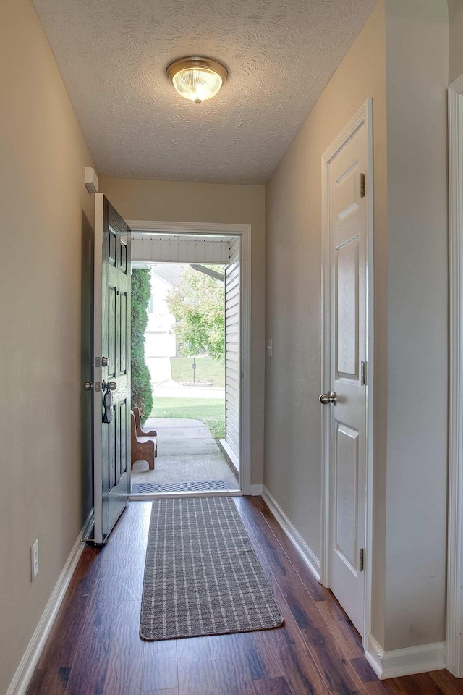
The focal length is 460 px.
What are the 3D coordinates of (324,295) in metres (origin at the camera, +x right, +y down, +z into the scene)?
(0.47, -0.26, 2.30)

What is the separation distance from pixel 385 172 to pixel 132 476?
11.8 feet

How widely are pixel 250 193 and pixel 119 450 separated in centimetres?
223

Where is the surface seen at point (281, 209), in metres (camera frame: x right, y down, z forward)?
(0.35, -0.96, 3.20)

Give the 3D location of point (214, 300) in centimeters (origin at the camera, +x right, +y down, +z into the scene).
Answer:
(-34, -94, 924)

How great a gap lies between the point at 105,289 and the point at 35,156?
104 cm

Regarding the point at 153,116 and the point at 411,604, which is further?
the point at 153,116

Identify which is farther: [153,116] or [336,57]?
[153,116]

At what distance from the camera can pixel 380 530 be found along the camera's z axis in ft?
5.57

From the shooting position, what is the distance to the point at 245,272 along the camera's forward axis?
372cm

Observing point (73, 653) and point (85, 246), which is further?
point (85, 246)

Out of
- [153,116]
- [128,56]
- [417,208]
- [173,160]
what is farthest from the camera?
[173,160]

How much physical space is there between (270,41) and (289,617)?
248 centimetres

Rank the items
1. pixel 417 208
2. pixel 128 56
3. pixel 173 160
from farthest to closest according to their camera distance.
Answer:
pixel 173 160 → pixel 128 56 → pixel 417 208

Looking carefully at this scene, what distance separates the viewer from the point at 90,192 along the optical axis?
3.06 metres

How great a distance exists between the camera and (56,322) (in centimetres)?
218

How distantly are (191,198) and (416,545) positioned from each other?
2.89m

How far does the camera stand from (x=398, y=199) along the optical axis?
1650 millimetres

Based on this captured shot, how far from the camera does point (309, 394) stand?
255cm

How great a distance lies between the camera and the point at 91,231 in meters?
3.11

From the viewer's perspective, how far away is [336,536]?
7.04 feet

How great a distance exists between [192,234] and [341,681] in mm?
2983

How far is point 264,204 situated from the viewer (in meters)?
3.73
